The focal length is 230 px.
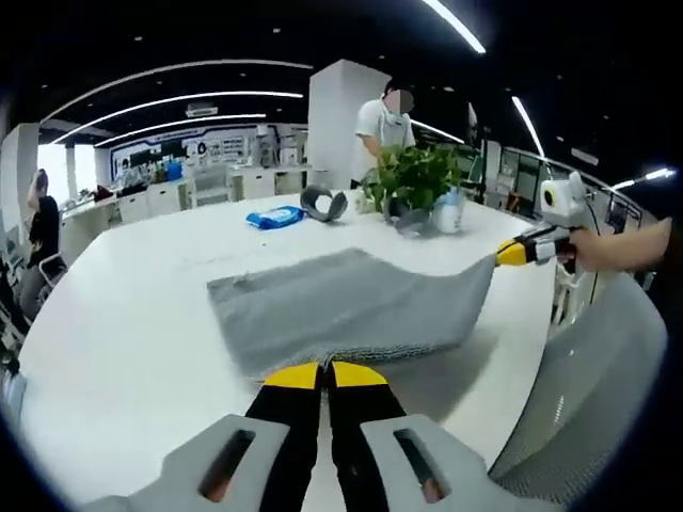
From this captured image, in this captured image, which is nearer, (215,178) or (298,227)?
(298,227)

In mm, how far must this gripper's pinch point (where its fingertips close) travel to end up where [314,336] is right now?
163

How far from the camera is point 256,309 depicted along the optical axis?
319 mm

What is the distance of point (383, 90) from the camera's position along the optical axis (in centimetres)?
292.7

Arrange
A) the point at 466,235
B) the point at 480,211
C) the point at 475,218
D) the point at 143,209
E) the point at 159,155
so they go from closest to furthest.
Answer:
the point at 466,235 → the point at 475,218 → the point at 480,211 → the point at 143,209 → the point at 159,155

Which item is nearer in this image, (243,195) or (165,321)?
(165,321)

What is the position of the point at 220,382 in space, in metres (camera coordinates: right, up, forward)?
(-0.124, -0.136, 0.200)

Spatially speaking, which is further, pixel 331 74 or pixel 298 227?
pixel 331 74

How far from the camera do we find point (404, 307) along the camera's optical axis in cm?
32.9

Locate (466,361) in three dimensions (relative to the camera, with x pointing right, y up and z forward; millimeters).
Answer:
(177, -134, 237)

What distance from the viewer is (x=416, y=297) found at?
34.9 centimetres

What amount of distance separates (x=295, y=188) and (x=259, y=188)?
1379mm

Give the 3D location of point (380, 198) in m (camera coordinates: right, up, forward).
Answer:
(0.167, 0.212, 0.759)

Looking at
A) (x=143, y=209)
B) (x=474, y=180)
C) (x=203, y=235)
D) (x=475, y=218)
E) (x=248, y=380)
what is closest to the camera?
(x=248, y=380)

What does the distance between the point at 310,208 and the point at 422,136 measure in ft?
16.83

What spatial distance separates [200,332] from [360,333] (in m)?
0.22

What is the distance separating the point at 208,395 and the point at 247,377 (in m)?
0.05

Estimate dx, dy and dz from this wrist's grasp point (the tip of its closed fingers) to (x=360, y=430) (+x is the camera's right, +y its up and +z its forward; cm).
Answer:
(1.1, -0.1, -7.1)

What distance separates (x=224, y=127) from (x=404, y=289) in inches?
263.67

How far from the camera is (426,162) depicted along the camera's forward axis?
628mm

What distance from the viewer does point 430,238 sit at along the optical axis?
0.65m

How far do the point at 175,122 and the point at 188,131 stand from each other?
0.54 m

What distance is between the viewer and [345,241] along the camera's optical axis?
585 mm

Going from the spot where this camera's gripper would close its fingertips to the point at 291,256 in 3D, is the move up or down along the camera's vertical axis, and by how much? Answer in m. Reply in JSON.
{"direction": "up", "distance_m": 0.057}

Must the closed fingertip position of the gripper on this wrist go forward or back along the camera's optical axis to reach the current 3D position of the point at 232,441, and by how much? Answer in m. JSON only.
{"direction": "back", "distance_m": 0.080}

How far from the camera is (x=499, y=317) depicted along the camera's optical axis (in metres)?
0.31

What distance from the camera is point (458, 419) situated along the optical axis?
16.5cm
